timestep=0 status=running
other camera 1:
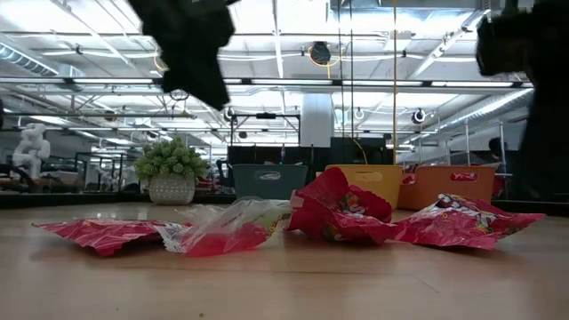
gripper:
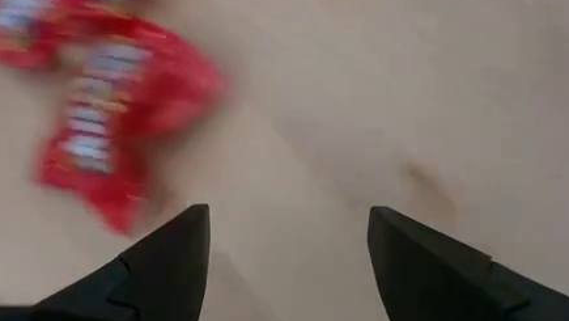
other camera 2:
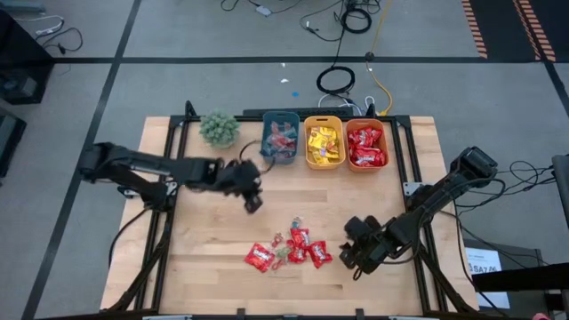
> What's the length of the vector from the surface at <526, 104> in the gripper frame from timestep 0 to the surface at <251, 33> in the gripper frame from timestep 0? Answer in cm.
10 cm
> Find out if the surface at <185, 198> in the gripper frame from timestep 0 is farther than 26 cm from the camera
No
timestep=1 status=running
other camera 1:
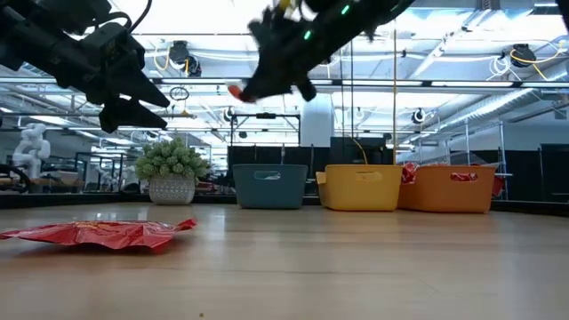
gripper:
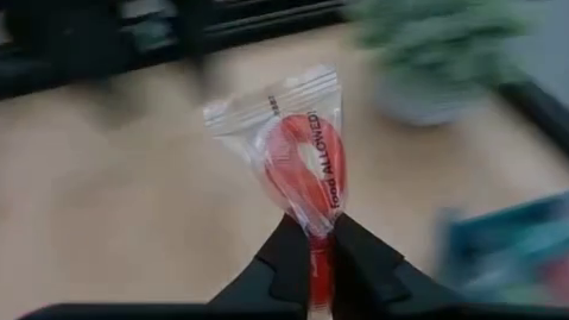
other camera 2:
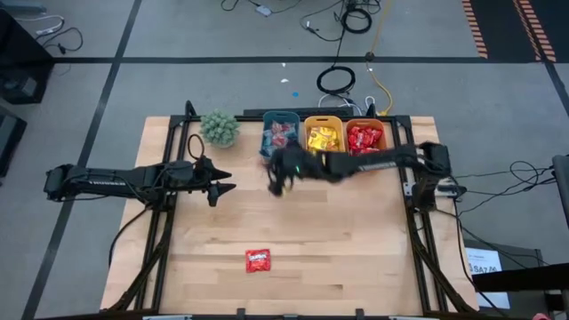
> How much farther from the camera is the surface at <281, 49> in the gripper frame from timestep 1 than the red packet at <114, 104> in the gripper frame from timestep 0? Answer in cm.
30 cm
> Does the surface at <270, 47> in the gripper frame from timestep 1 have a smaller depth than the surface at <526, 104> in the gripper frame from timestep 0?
No
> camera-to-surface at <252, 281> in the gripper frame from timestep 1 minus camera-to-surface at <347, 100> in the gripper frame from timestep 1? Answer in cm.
-33 cm
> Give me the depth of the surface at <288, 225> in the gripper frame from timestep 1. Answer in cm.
9 cm
